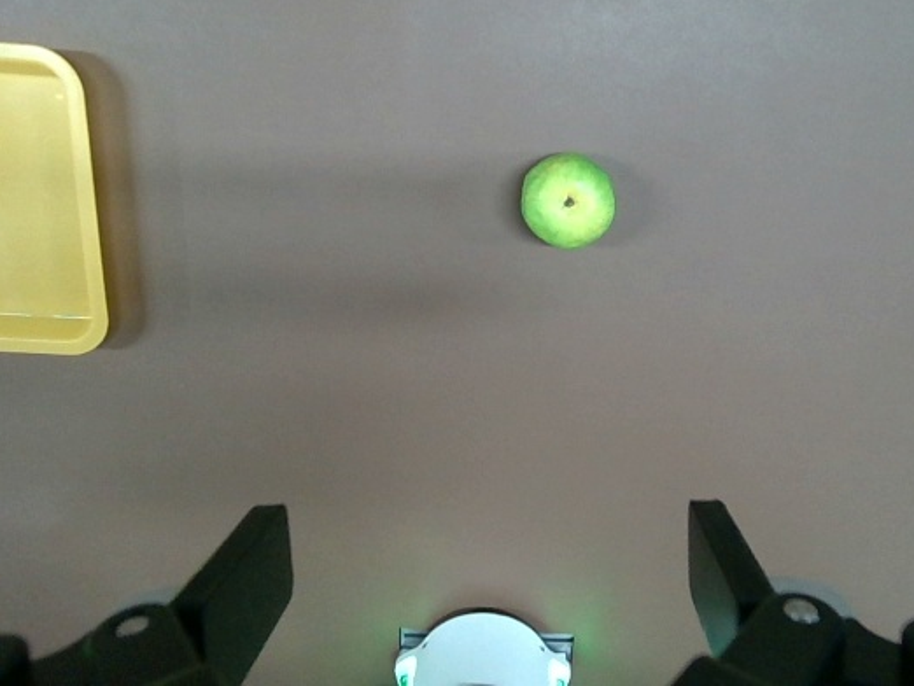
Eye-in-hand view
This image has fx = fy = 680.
What's the z-distance of the apple from the camera? In m, please. Roughly is fine. Reply in plain English. The apple has a depth from the camera of 0.53 m.
Need the left-right offset of the apple wrt the fingertips. In m, please. Roughly is fine. Reply in plain English. Compared with the fingertips, the apple sits off to the side by 0.04 m to the right.
vertical distance from gripper axis to the apple (gripper frame)? In m, please. Roughly is fine. Reply in plain English. The end-effector-frame vertical offset from the gripper line to the apple comes out to 0.07 m up.
